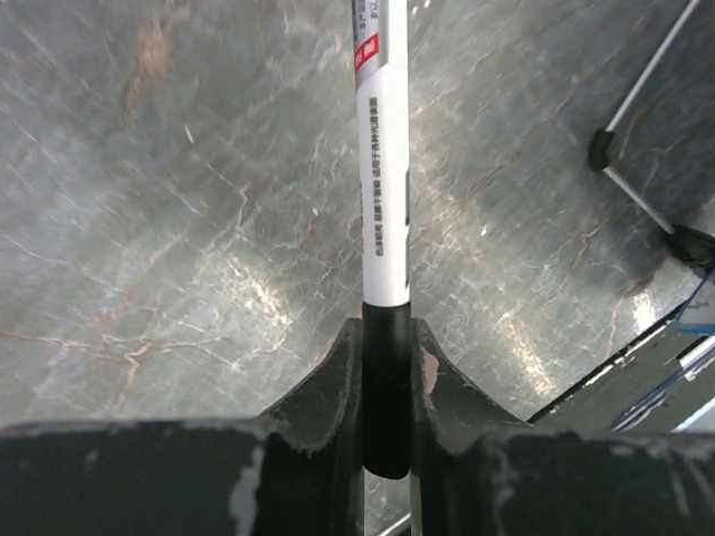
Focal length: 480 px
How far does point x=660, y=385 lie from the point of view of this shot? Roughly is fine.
16 inches
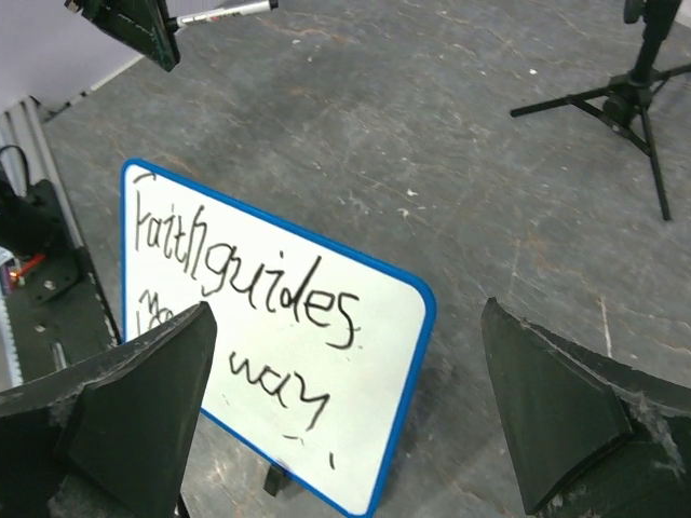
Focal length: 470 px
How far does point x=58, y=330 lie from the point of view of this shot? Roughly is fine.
21 inches
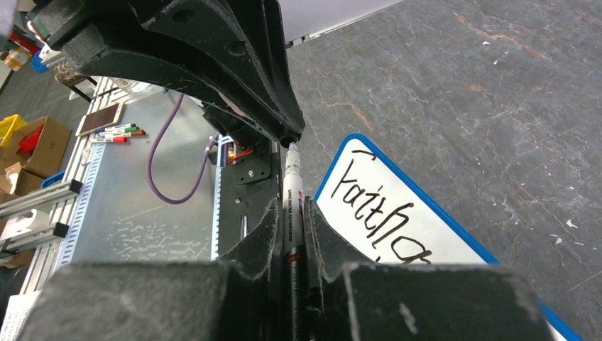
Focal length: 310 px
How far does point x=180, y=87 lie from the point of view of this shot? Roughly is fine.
6 inches
